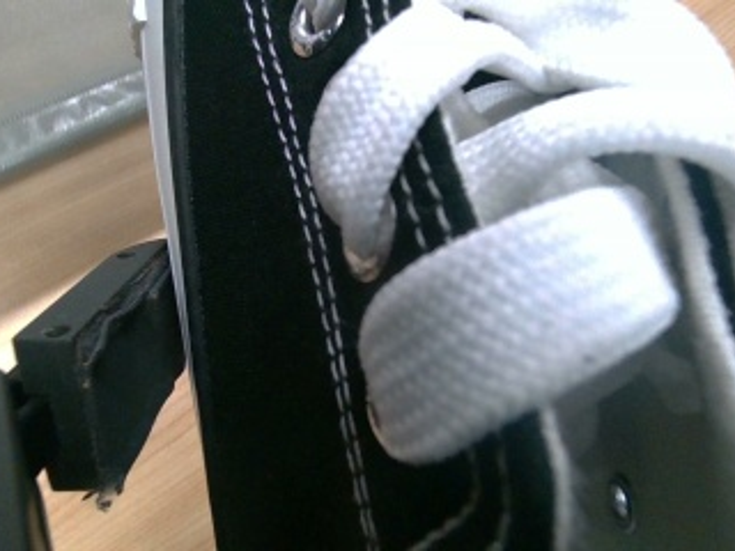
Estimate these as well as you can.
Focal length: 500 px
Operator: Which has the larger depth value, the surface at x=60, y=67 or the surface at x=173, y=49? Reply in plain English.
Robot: It's the surface at x=60, y=67.
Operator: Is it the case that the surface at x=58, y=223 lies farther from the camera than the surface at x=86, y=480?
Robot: yes
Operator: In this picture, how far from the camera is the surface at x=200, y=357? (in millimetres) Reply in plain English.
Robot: The surface at x=200, y=357 sits about 84 millimetres away.
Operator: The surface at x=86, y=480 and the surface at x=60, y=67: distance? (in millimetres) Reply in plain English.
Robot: The distance is about 241 millimetres.
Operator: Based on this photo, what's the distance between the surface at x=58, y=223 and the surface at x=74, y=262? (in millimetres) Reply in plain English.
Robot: It comes to 20 millimetres.
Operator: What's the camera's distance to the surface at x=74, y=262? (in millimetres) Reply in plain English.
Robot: It's about 216 millimetres away.
